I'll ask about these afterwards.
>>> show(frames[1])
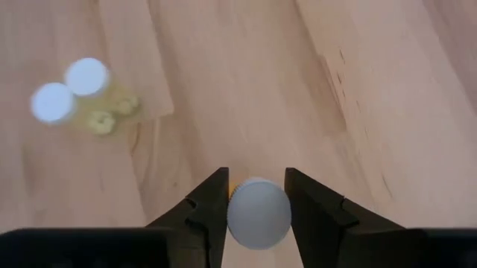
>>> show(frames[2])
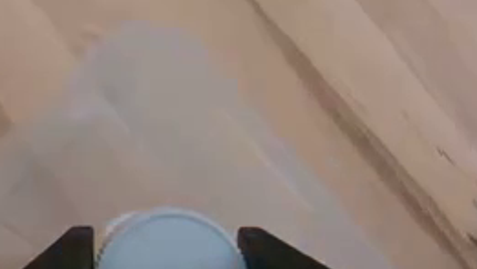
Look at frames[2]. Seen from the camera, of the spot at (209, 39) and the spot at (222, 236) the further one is the spot at (209, 39).
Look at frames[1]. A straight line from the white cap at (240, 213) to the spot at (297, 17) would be eight inches long.
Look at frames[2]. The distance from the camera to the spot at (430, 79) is fourteen inches.
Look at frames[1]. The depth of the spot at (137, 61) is nine inches.
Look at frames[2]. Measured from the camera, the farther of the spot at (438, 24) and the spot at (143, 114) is the spot at (438, 24).
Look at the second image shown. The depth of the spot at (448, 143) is thirteen inches.
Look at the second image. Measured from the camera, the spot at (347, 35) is thirteen inches away.
